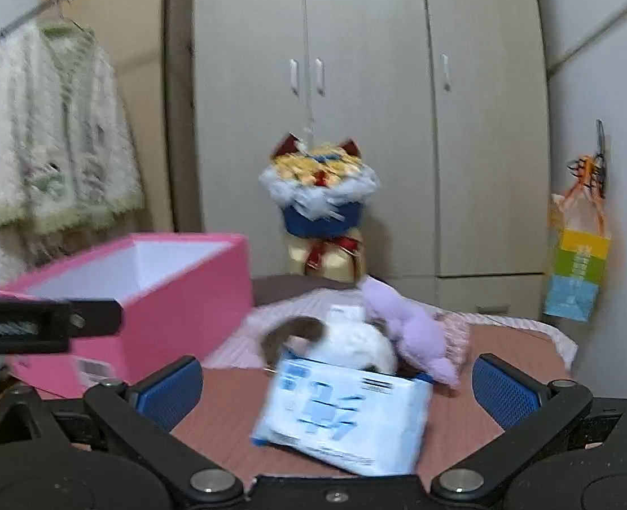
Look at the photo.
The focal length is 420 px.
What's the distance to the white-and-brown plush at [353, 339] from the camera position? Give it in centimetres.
Estimated at 32.8 cm.
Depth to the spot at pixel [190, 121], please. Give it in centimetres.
Estimated at 145.7 cm.
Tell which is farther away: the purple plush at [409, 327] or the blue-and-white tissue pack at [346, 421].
The purple plush, by depth.
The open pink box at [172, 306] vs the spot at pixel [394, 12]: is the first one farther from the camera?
No
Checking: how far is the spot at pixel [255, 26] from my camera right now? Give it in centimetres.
Close to 111.3 cm.
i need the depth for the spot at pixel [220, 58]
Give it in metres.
Estimated at 1.149 m.
